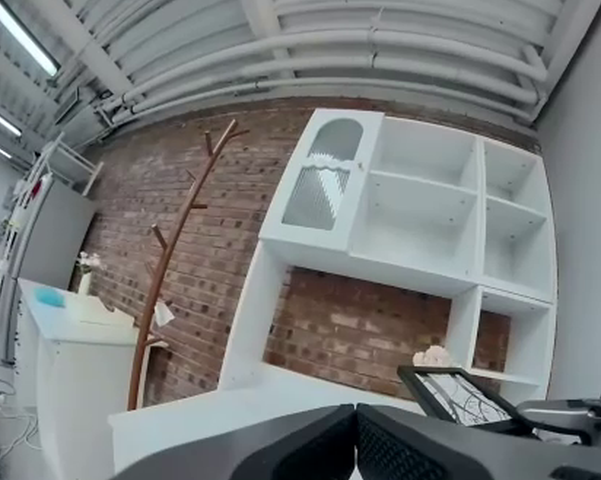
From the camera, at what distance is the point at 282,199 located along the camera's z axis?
807mm

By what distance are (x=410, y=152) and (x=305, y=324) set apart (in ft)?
3.046

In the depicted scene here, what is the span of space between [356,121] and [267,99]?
1204mm

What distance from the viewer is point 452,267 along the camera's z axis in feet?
2.369

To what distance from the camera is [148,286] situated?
131.4cm

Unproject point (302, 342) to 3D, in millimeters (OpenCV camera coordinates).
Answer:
(-3, 434, 886)

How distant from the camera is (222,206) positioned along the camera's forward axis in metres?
1.359

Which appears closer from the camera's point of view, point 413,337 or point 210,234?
point 413,337

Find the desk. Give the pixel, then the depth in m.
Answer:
(196, 415), 0.425 m

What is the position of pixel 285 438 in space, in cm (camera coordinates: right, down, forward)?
(-0.9, 6.9, 6.0)

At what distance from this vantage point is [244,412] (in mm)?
500

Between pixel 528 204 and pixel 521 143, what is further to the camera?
pixel 521 143

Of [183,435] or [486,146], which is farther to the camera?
[486,146]

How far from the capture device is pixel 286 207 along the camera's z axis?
79.1 cm

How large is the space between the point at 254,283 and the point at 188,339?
0.645 meters

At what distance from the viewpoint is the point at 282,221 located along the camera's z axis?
30.36 inches

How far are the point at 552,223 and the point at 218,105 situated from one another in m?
2.469

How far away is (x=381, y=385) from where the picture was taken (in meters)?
0.710
